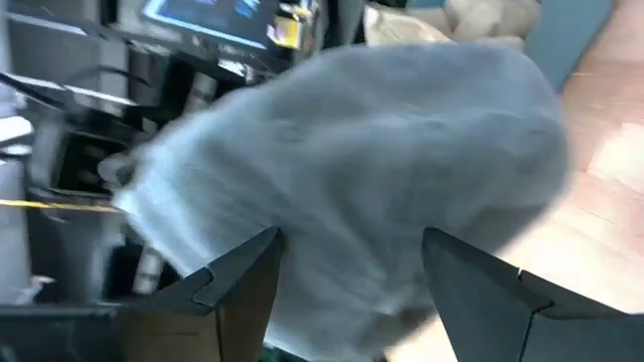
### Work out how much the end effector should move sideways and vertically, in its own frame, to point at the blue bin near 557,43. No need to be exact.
Move the gripper 20 centimeters to the right and 8 centimeters up.

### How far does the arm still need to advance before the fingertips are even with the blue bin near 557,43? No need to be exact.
The blue bin near 557,43: 21 centimeters.

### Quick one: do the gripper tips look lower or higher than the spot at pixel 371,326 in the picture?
The gripper tips are higher in the picture.

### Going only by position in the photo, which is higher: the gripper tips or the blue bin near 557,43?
The blue bin near 557,43 is higher in the photo.

